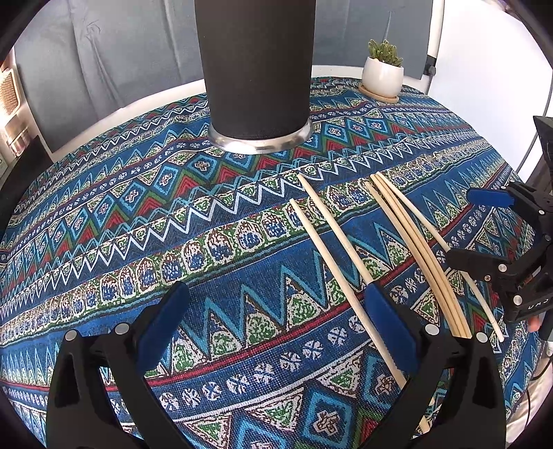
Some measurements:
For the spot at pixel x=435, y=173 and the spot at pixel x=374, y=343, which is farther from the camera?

The spot at pixel x=435, y=173.

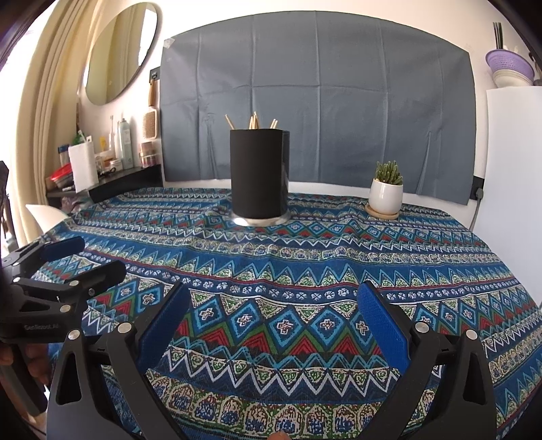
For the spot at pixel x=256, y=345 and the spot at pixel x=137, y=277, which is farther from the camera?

The spot at pixel x=137, y=277.

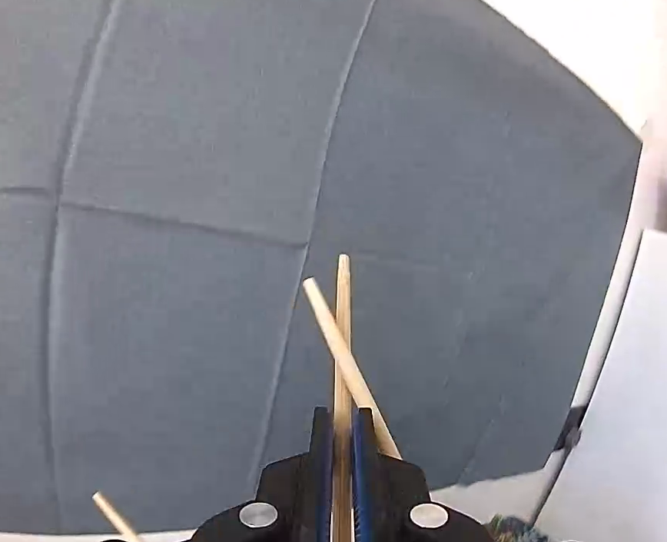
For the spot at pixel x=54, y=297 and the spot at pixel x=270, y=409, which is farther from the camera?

The spot at pixel x=270, y=409.

